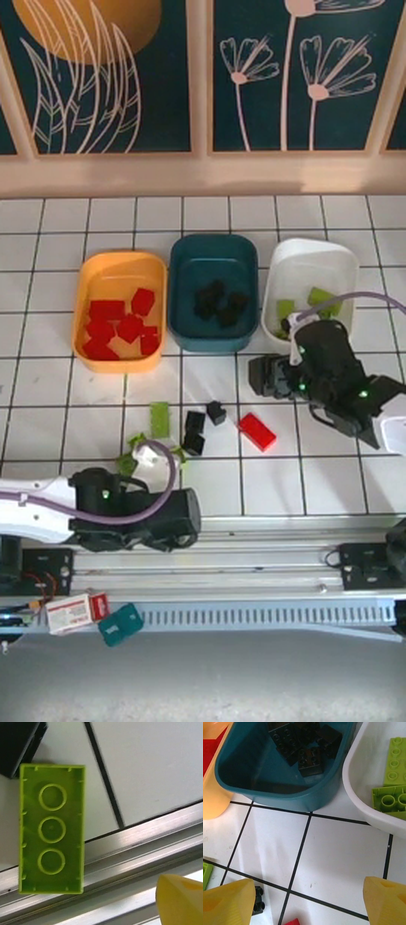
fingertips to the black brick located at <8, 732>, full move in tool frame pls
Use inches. left by 1.0 inches; up by 2.1 inches; forward by 1.1 inches
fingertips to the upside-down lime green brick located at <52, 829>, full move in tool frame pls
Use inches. left by 0.4 inches; up by 0.2 inches; forward by 1.2 inches
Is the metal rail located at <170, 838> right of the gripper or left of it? right
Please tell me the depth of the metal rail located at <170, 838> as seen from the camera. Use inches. about 5.3 inches
